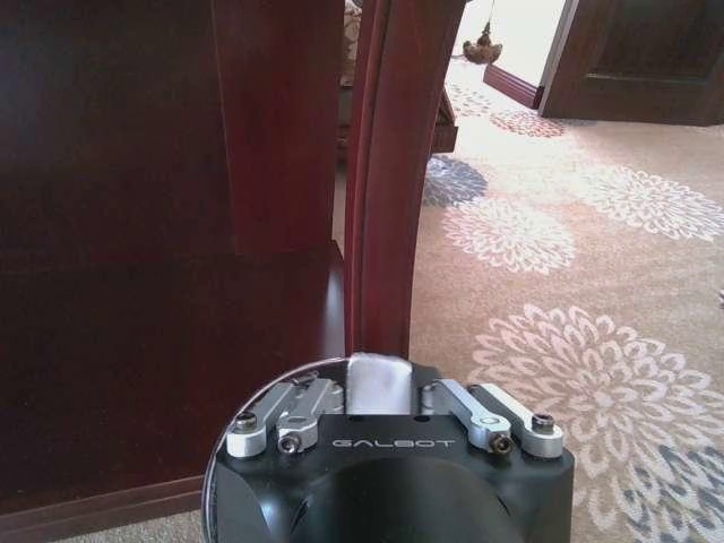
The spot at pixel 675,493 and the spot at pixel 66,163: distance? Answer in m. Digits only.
0.977

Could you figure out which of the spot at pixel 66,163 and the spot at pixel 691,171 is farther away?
spot at pixel 691,171

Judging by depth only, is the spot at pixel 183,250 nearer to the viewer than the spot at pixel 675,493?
no

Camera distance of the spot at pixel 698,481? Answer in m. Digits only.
0.600

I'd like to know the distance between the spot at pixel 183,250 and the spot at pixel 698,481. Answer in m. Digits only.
0.865

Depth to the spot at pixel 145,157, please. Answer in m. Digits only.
0.680

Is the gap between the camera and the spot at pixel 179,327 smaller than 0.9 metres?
yes

